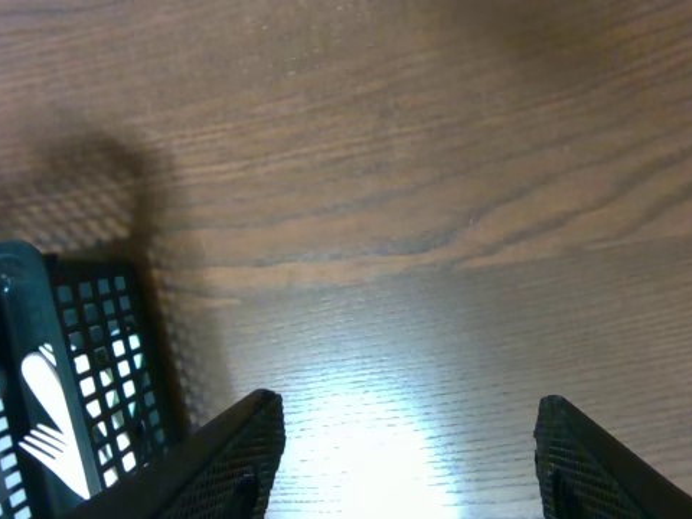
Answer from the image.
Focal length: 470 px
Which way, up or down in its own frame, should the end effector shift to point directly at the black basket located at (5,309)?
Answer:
down
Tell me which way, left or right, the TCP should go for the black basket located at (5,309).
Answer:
left
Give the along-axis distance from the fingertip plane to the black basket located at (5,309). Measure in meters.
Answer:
0.193
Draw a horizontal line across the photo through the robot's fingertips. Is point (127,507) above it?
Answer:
no
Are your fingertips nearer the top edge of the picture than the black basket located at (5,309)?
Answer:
no
